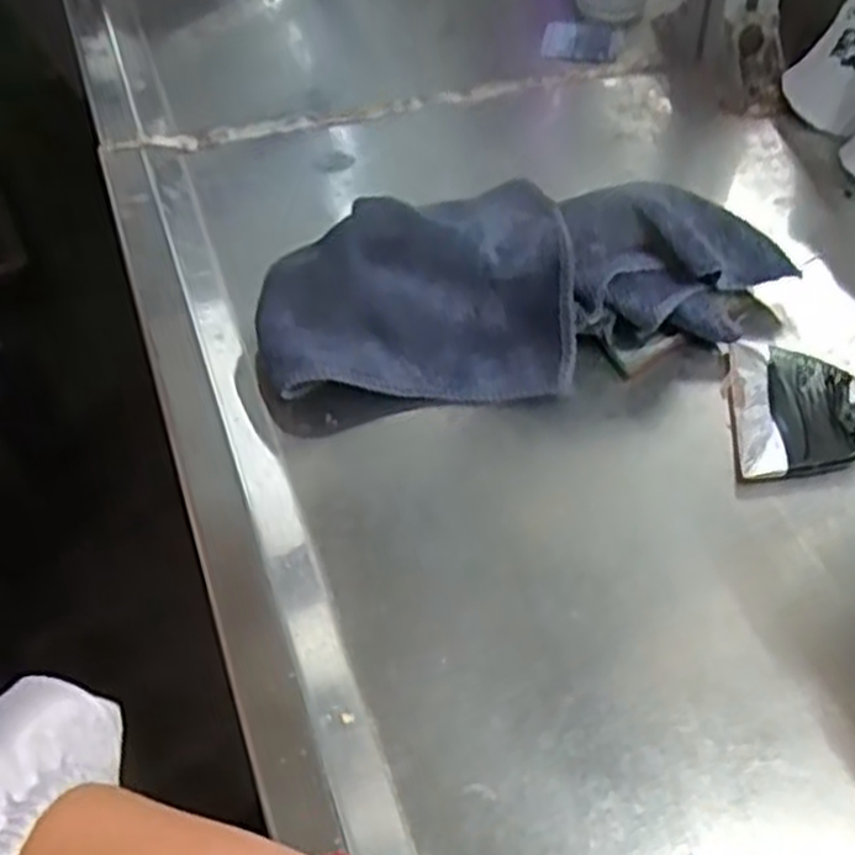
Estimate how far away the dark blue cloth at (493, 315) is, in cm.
44.1
